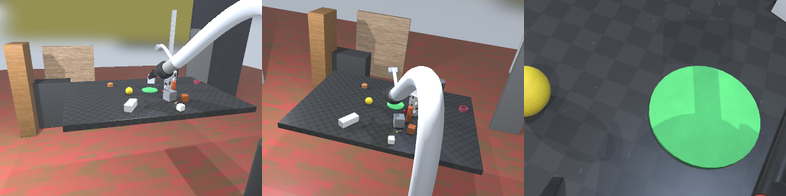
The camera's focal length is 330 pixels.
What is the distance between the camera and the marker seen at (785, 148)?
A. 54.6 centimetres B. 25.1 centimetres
B.
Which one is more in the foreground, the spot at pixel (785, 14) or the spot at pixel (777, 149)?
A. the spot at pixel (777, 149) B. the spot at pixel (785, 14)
A.
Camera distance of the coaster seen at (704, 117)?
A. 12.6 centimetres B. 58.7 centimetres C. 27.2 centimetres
C.
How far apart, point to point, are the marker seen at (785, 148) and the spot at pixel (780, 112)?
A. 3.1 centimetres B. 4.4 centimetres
B.
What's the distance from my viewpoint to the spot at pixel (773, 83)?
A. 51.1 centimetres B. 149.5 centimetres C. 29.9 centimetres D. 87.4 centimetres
C.
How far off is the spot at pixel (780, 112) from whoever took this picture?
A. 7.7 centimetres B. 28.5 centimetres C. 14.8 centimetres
B.
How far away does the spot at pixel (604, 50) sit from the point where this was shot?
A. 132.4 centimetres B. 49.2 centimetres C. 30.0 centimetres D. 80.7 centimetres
C.
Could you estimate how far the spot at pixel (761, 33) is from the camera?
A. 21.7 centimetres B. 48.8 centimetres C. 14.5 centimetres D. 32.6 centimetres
D.
